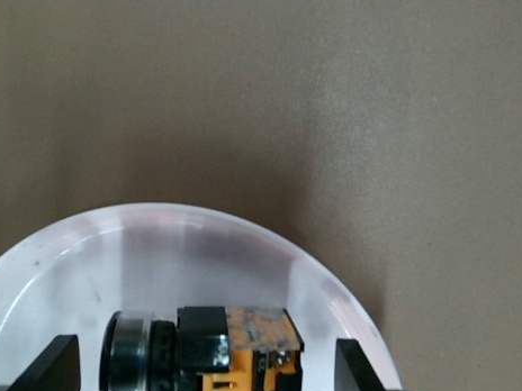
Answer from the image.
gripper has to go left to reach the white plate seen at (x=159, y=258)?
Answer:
yes
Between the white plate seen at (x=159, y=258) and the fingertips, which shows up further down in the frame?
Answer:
the fingertips
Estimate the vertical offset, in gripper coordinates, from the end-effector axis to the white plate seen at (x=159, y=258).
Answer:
up: 3.2 cm
